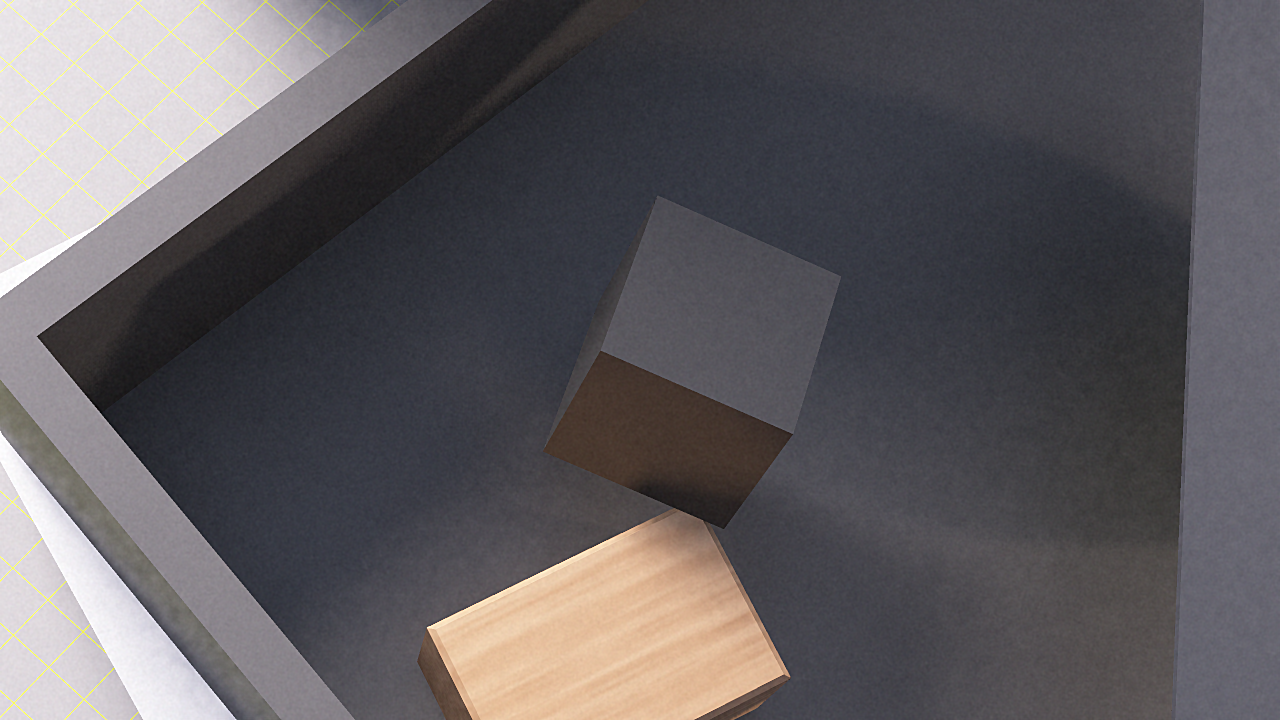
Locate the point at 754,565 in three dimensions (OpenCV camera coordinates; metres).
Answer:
(0.024, 0.043, 0.543)

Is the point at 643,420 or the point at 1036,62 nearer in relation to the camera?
the point at 643,420

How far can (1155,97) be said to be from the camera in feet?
1.92

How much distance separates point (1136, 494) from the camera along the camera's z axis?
558 mm

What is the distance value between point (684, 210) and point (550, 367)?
0.07 metres

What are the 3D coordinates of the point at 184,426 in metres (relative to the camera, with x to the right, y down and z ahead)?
(-0.094, 0.014, 0.535)

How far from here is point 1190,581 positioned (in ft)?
1.55

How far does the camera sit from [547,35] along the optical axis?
1.773ft

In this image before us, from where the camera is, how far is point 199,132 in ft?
1.83

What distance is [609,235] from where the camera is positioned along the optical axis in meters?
0.56

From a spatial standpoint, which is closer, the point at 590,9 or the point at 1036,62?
the point at 590,9

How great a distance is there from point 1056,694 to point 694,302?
0.13 m

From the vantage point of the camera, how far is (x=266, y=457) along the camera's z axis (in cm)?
53.6

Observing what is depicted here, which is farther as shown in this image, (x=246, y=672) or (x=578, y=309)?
(x=578, y=309)

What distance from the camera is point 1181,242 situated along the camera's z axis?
576mm

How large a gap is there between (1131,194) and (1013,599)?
9.7 centimetres

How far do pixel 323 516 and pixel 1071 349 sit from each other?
0.17 m
